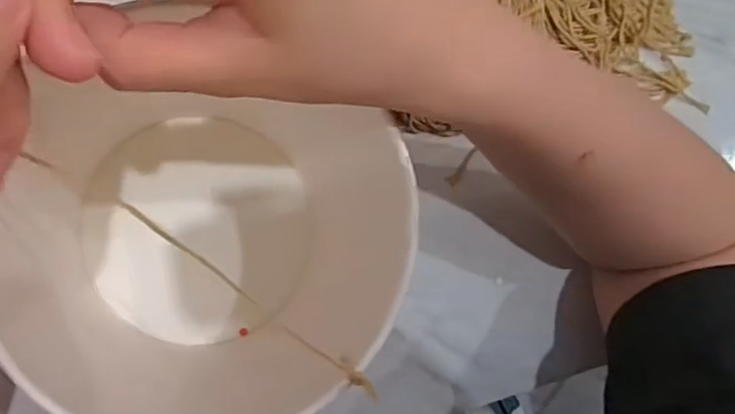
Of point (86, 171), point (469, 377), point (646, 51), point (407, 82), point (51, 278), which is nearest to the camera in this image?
point (407, 82)

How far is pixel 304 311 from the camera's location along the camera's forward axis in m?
0.338

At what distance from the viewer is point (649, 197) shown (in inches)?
10.24

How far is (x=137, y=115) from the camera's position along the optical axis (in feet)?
1.056

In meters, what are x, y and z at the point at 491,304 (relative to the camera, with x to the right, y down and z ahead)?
(0.075, 0.060, 0.372)

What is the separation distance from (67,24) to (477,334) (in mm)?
298

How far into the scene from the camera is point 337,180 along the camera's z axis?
34.2 centimetres

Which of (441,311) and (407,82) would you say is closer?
(407,82)

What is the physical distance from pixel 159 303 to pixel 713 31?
409 mm

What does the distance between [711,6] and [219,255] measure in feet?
1.241

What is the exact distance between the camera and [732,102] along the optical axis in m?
0.424

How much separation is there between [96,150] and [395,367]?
21.4cm

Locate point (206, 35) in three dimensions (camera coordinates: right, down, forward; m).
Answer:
(-0.047, -0.050, 0.168)

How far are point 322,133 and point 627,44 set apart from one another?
0.213 m

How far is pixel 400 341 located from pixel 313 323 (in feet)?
0.183

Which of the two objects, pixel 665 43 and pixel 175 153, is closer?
pixel 175 153

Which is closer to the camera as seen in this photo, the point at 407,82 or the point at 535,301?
the point at 407,82

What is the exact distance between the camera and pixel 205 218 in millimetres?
326

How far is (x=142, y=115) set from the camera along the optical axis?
1.062 ft

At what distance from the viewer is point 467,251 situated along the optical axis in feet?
1.218

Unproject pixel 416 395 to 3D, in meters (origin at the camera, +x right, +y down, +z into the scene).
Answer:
(0.028, 0.112, 0.355)

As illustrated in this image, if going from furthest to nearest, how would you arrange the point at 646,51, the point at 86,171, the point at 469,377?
the point at 646,51 → the point at 469,377 → the point at 86,171

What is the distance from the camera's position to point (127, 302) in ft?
1.034
